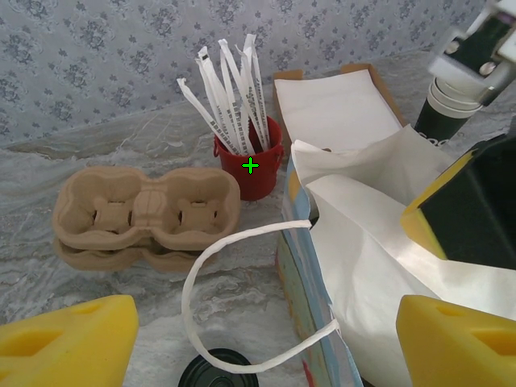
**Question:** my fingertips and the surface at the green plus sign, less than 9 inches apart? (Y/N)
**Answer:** N

